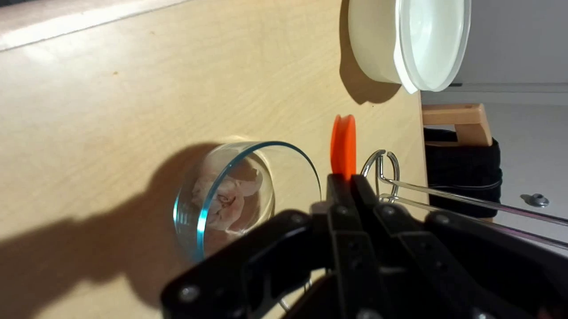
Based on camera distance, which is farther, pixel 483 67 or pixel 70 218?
pixel 483 67

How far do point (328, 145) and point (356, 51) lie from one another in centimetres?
14.4

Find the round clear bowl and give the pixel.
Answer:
(202, 219)

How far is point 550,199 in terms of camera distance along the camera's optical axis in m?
1.410

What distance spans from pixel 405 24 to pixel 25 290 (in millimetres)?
461

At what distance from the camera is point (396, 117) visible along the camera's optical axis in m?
0.610

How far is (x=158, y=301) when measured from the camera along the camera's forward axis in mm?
80

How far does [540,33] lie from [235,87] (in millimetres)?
1867

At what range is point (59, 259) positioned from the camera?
0.259 m

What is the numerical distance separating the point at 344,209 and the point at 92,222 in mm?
237

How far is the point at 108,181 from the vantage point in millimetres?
275

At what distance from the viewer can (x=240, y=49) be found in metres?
0.344

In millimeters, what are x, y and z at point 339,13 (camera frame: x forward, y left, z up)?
(451, -73, 204)

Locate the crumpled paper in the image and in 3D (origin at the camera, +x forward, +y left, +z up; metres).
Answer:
(224,205), at (0.306, 0.059, -0.043)

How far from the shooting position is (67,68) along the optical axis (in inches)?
9.51

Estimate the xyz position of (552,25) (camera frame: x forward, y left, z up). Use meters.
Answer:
(1.537, -1.251, 0.634)

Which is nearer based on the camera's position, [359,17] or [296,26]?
[296,26]

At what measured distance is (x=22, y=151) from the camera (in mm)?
232

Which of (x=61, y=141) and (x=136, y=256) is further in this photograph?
(x=136, y=256)
